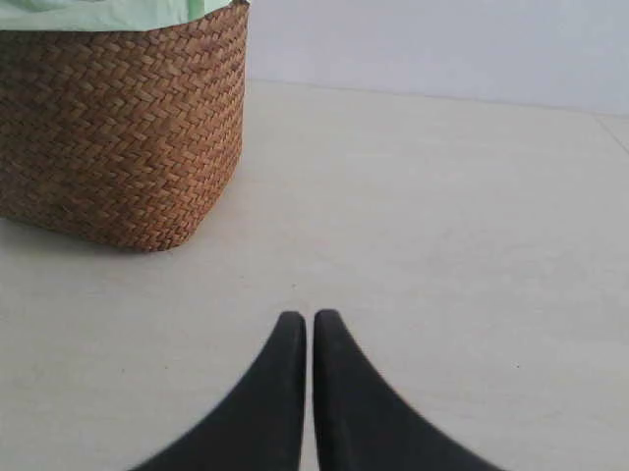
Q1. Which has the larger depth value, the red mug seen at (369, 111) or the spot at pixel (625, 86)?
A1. I can't tell, because I don't see any red mug.

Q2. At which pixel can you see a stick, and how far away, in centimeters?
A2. This photo doesn't show any stick.

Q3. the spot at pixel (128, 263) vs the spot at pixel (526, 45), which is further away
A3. The spot at pixel (526, 45), by depth.

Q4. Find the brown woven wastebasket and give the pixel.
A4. (118, 128)

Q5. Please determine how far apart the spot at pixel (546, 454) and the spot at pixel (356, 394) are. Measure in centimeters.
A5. That's roughly 25.4 cm.

